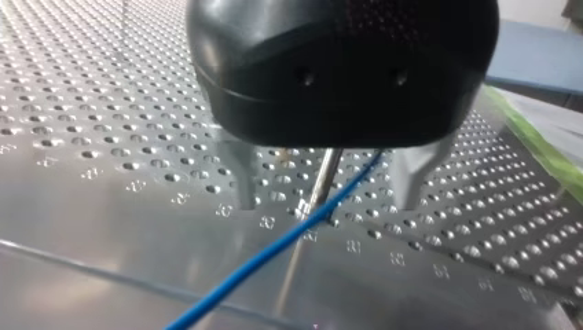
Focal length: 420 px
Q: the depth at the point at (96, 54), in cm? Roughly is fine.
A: roughly 33 centimetres
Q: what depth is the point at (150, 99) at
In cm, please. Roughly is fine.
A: roughly 28 centimetres
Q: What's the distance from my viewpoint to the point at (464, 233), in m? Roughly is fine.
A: roughly 0.22 metres
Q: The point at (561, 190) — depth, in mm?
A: roughly 324 millimetres
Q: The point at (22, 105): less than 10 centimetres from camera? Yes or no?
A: no
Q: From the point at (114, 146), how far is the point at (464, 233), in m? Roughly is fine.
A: roughly 0.19 metres
